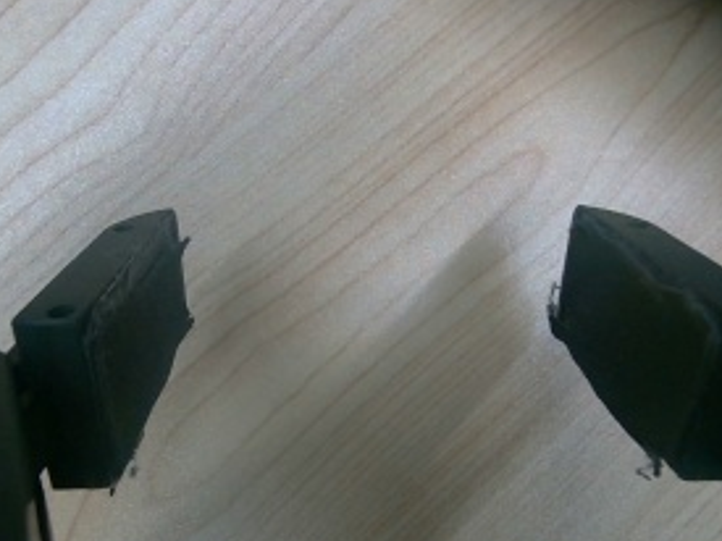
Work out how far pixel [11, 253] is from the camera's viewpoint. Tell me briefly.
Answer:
The camera is separated from pixel [11, 253] by 11.1 cm.
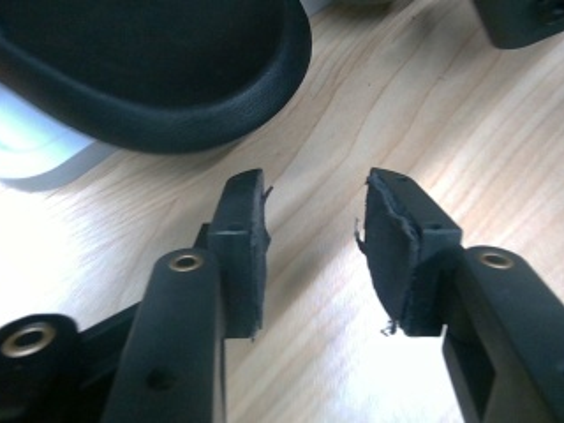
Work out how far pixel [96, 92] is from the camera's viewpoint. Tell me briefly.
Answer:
The camera is separated from pixel [96, 92] by 10.6 cm.
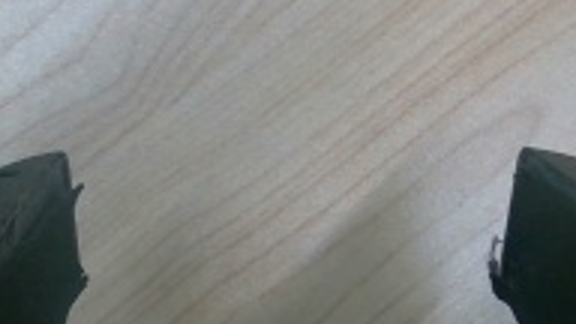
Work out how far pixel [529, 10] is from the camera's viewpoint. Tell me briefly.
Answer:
The camera is separated from pixel [529, 10] by 13.5 cm.
